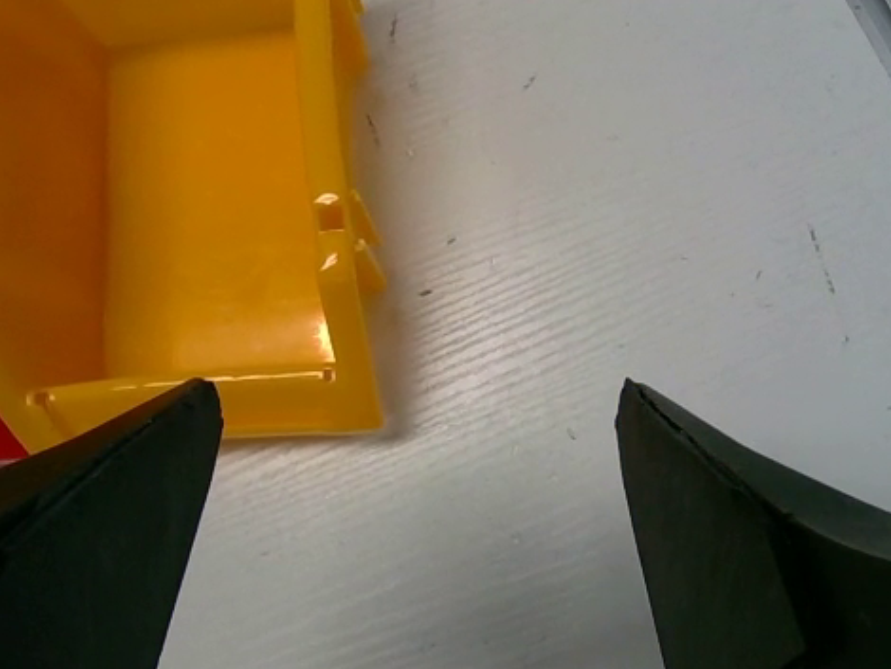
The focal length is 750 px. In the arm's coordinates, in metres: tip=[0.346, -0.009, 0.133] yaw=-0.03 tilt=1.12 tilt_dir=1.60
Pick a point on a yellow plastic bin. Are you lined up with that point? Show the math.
Yellow plastic bin: pixel (150, 216)
Going straight down, the gripper lands at: (469, 439)
Offset right in the picture: about -0.126 m
Offset up in the picture: about 0.086 m
Picture right, in the arm's axes = (cos(yaw), sin(yaw)) = (cos(-0.03), sin(-0.03)) = (1.000, -0.030)
Picture up, in the arm's axes = (-sin(yaw), cos(yaw)) = (0.030, 1.000)
Move = offset right * picture right + offset up * picture up = -0.126 * (1.000, -0.030) + 0.086 * (0.030, 1.000) = (-0.123, 0.090) m
Target = tip + move = (0.346, -0.009) + (-0.123, 0.090) = (0.223, 0.081) m
Distance to move = sqrt((-0.123)^2 + 0.090^2) = 0.152 m
Lined up (within 0.02 m)? 0.152 >= 0.02, so no
